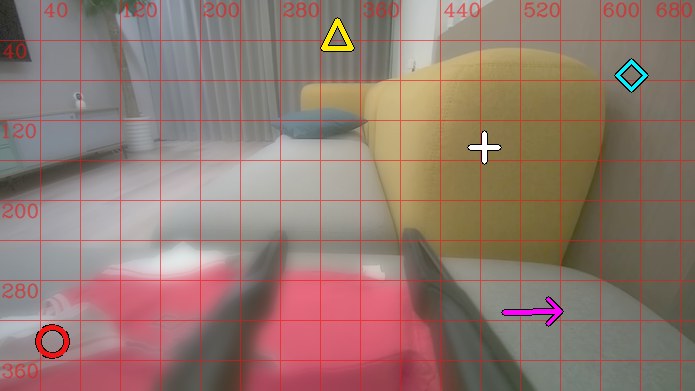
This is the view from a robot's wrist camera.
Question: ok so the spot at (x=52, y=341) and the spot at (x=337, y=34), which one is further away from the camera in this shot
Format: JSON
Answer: {"answer": "spot at (x=337, y=34)"}

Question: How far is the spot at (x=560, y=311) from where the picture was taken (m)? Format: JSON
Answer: {"answer_m": 0.32}

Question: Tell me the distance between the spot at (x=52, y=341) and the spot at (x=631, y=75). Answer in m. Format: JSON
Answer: {"answer_m": 0.81}

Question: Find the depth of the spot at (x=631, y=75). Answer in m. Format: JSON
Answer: {"answer_m": 0.46}

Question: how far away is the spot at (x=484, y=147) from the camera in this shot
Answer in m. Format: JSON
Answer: {"answer_m": 0.47}

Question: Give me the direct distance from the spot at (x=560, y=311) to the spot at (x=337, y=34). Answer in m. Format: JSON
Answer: {"answer_m": 3.67}

